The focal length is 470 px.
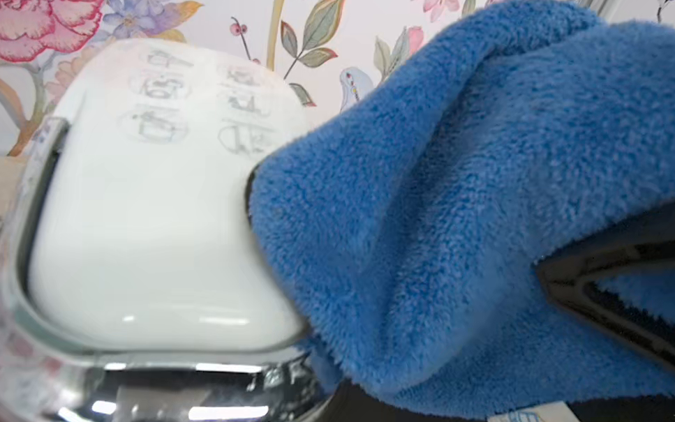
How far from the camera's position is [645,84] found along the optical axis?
0.09 metres

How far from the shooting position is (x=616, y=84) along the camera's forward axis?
0.318ft

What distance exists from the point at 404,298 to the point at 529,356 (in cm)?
3.7

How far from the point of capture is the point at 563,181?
0.339ft

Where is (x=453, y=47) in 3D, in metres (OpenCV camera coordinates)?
(0.031, -0.040, 0.125)

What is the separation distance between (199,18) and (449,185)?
483 millimetres

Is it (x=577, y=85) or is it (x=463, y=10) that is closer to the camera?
(x=577, y=85)

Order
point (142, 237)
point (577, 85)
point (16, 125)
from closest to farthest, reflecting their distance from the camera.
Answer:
point (577, 85)
point (142, 237)
point (16, 125)

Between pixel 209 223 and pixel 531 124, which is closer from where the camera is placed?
pixel 531 124

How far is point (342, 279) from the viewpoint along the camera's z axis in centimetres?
11.8

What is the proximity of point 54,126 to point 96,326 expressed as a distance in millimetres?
73

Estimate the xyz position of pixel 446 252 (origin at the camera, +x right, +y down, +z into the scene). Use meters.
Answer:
(0.027, 0.010, 0.116)

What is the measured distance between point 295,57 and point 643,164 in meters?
0.55

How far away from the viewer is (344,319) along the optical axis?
11.7 cm

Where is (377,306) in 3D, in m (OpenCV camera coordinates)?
(0.011, 0.023, 0.121)

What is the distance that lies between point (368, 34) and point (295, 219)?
55.6cm

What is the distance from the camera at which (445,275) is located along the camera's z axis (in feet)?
0.38

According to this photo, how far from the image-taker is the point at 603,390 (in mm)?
114

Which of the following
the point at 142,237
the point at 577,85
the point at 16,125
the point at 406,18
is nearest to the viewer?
the point at 577,85

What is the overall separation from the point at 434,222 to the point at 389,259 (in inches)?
0.59

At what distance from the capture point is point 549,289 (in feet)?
0.37

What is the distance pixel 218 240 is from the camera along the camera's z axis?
12.9cm

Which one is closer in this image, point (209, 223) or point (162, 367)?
point (162, 367)
